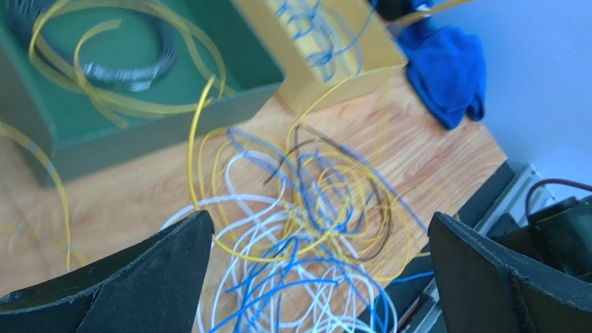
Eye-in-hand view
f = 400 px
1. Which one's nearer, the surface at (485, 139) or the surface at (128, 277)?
The surface at (128, 277).
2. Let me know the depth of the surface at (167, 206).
Approximately 301mm.
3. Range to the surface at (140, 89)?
Approximately 337mm.
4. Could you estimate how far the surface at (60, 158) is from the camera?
Approximately 235mm.
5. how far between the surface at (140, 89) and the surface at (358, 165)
Approximately 231mm.
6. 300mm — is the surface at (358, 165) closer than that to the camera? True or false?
False.
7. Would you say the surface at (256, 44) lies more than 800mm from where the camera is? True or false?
False.
